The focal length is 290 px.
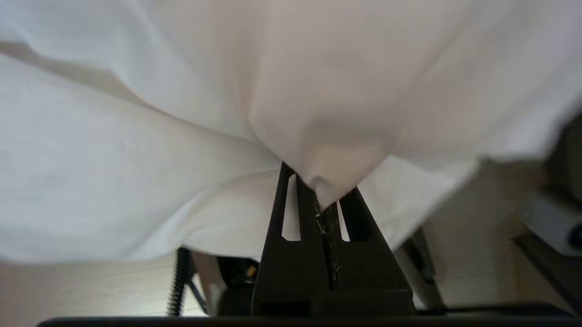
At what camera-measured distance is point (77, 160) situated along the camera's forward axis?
20.6 centimetres

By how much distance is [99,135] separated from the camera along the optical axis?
0.204 metres

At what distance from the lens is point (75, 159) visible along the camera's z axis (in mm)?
206

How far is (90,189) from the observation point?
0.667ft

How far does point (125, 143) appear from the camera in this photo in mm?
202

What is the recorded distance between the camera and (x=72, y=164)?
205 millimetres

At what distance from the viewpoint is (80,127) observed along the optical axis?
204mm

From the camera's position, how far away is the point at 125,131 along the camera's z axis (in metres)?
0.198

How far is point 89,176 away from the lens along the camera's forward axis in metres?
0.207
